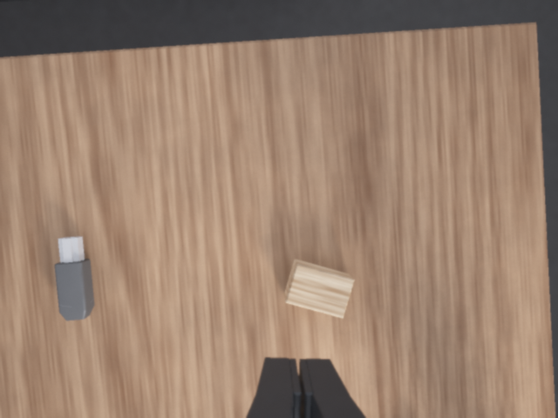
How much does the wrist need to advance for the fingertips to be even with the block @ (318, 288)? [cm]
roughly 11.5 cm
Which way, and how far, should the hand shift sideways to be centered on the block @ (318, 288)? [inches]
0.8 in right
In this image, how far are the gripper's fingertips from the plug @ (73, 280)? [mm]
roughly 174 mm
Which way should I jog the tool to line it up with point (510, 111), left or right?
right
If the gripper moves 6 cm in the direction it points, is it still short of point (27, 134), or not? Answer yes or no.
yes
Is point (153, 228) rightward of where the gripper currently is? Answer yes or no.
no
